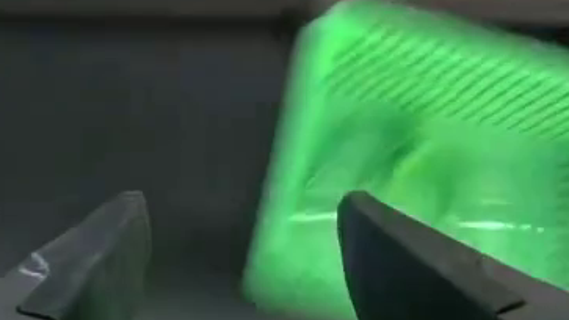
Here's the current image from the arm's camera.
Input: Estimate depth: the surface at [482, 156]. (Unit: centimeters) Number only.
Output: 27.8
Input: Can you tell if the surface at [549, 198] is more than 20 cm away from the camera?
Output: yes
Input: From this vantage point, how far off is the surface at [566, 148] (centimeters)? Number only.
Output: 27.6
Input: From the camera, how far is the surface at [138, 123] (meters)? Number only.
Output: 0.263
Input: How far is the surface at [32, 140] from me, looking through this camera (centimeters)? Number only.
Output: 25.1
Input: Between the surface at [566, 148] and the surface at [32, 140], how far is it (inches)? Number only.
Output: 10.7
